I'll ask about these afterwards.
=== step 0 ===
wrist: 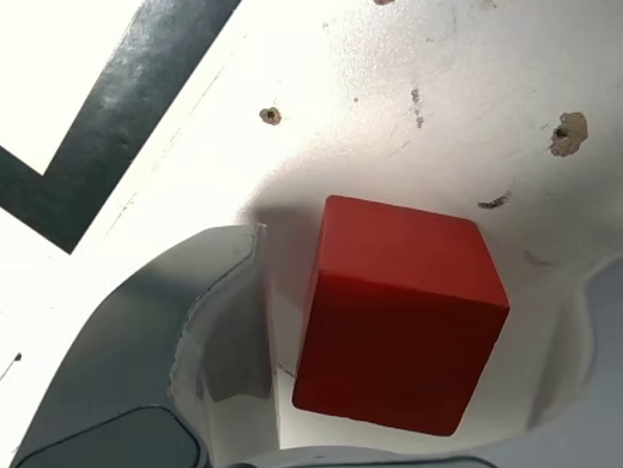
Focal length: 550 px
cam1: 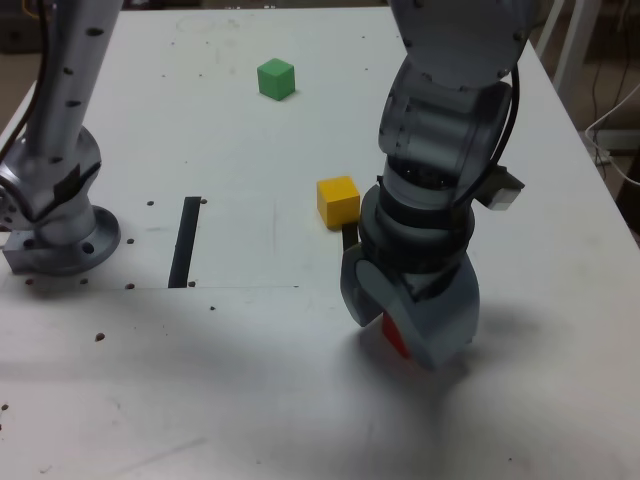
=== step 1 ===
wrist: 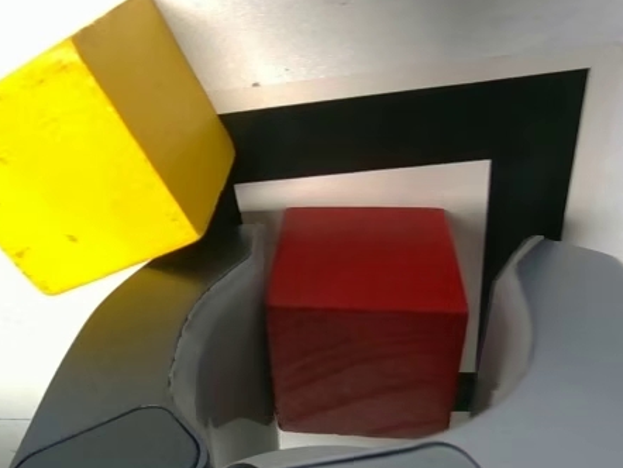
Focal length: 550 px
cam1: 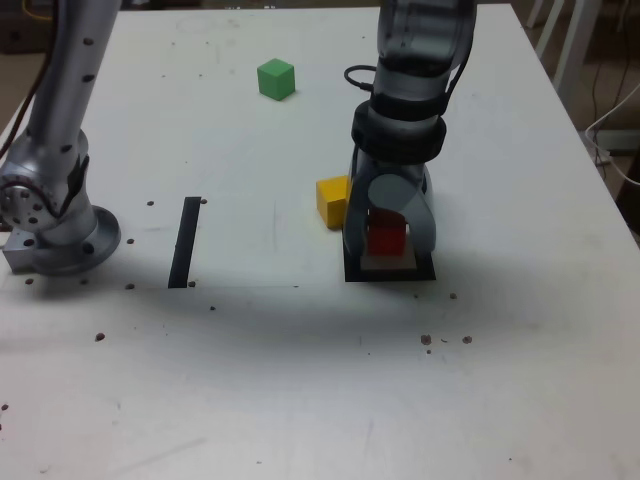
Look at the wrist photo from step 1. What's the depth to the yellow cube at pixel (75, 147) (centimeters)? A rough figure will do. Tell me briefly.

Close to 10 centimeters.

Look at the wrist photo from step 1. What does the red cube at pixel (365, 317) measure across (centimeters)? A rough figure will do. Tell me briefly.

Approximately 4 centimeters.

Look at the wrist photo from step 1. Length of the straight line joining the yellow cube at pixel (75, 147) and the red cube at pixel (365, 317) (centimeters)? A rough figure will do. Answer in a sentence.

The distance is about 6 centimeters.

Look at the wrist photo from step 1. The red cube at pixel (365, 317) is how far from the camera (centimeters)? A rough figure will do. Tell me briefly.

Around 11 centimeters.

